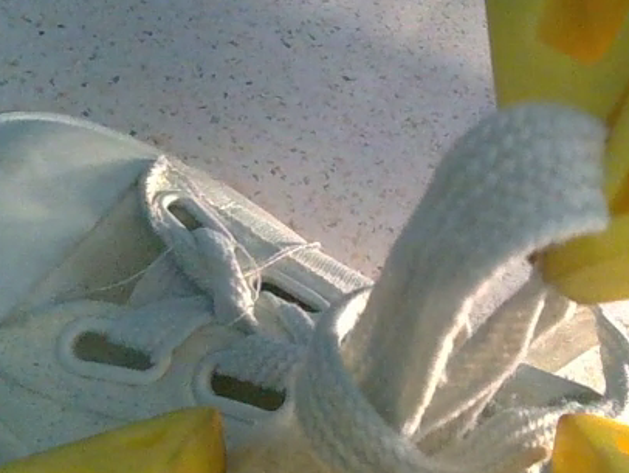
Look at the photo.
Input: How much farther from the viewer is pixel column 628, row 306 than pixel column 222, row 372, in m?
Output: 0.138 m
Input: How far is pixel column 33, row 410 from where the picture was taken, in m?
Output: 0.129 m
Input: Kindly provide the distance between pixel column 33, row 410 and pixel column 113, row 182. (Unit: m)
Output: 0.055 m
Input: Where along the depth axis is pixel column 113, row 182, counting from the camera, in m?
Output: 0.154 m
Input: How far off is pixel column 329, row 407 from whoever took this picture, in m?
Output: 0.072 m
Input: Pixel column 581, row 8 is how far from the camera, in m?
Output: 0.068 m
Input: camera to pixel column 188, row 307 distance pls
(Unit: m)
Output: 0.136 m
